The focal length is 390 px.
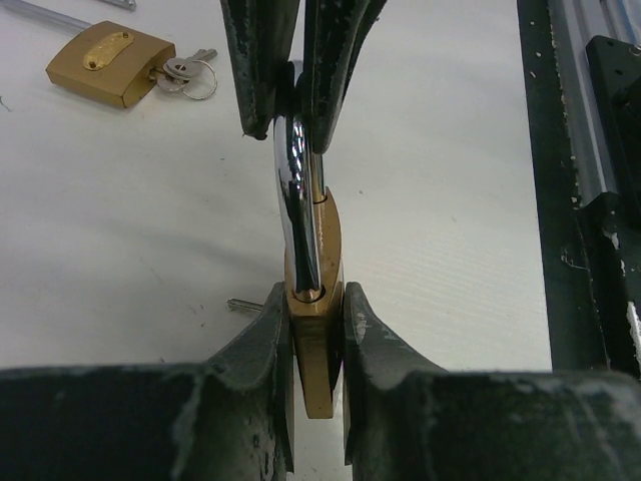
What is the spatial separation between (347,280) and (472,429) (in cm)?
15.8

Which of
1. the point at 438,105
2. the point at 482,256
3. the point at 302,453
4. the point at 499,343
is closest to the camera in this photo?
the point at 302,453

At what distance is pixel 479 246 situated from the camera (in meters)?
0.212

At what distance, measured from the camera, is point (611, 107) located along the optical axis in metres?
0.277

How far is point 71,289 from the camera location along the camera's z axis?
0.166 meters

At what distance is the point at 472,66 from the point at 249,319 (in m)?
0.252

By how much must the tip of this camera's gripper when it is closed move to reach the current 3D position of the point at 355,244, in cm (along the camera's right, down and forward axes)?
(1.7, -1.7, 5.1)

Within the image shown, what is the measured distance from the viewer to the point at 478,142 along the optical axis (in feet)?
0.833

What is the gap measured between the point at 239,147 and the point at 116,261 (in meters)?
0.089

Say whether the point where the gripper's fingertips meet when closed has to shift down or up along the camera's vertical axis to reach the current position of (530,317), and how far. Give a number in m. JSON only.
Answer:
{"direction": "down", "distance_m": 0.020}

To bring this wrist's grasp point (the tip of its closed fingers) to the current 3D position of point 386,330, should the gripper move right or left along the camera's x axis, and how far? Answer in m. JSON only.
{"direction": "right", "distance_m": 0.017}

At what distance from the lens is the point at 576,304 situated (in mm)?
223

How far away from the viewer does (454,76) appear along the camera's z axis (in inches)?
11.23

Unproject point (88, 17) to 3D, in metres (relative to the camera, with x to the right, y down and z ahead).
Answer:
(-0.157, -0.146, 0.254)

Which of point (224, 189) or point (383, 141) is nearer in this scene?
point (224, 189)

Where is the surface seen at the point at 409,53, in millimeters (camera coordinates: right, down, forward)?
(62, -139, 290)

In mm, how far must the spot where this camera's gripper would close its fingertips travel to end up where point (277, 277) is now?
41

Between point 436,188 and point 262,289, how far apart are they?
11.7cm

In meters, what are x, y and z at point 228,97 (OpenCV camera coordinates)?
(-0.060, -0.087, 0.237)

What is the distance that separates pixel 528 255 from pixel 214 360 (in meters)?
0.191

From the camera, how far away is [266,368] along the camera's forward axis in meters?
0.073

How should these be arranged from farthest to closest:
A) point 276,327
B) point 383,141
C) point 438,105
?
point 438,105, point 383,141, point 276,327

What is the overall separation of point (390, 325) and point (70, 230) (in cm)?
15.4

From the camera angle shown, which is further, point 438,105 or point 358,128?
point 438,105

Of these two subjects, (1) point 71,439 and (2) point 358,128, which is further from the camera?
(2) point 358,128

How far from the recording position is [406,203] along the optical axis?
21.9 cm

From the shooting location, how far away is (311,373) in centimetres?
11.1
